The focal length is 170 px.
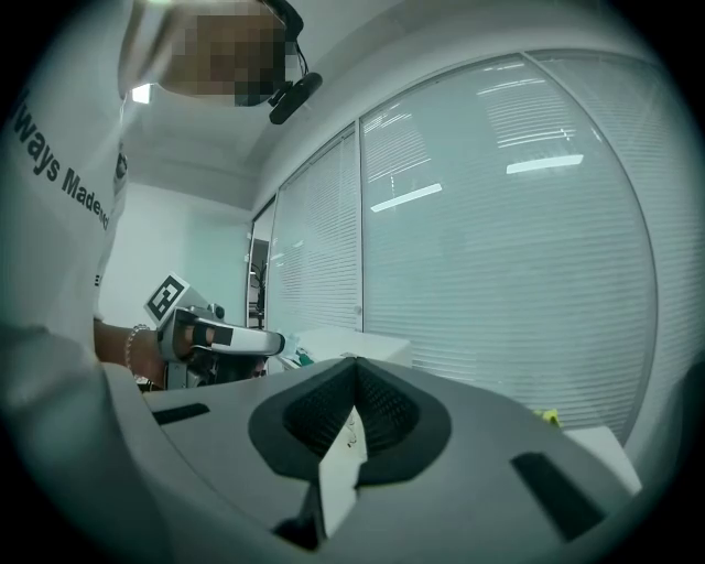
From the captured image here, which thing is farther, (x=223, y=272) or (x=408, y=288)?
(x=223, y=272)

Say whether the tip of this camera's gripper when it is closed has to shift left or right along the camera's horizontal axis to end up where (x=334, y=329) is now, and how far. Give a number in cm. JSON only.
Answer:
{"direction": "left", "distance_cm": 7.1}

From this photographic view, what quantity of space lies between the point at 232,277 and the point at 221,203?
104.3 cm

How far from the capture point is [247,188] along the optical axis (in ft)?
6.769

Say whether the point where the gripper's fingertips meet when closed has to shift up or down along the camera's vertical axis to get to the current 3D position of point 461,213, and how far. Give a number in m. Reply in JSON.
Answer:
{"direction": "up", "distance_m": 0.275}

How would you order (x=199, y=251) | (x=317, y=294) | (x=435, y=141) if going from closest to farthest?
(x=435, y=141), (x=317, y=294), (x=199, y=251)

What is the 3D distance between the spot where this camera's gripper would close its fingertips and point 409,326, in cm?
52.3

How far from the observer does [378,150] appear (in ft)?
2.477

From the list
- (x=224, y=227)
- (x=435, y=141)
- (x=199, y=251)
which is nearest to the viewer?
(x=435, y=141)

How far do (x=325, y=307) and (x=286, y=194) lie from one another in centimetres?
119.8

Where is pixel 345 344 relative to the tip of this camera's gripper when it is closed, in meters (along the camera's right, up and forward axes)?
(-0.015, -0.156, 0.396)

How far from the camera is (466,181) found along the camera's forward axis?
477 mm

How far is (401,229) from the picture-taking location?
634mm

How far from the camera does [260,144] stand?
185.5 cm

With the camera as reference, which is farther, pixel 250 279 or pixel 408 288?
pixel 250 279

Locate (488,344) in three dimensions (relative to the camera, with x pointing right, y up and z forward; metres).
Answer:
(0.408, -0.199, 0.396)

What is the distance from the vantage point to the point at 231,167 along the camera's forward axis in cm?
191.6

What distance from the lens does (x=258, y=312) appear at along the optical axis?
2017 mm

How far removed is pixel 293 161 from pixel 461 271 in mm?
1687

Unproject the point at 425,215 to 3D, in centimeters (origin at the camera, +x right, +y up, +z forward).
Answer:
(27.6, 23.5, 57.2)

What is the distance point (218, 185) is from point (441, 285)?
2.846 meters

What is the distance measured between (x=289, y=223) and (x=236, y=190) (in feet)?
5.182

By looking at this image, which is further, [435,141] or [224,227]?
[224,227]

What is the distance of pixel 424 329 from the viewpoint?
20.88 inches

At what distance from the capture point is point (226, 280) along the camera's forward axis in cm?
179.1

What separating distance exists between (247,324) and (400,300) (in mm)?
2026

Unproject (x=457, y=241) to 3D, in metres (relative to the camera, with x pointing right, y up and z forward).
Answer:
(0.350, 0.120, 0.493)
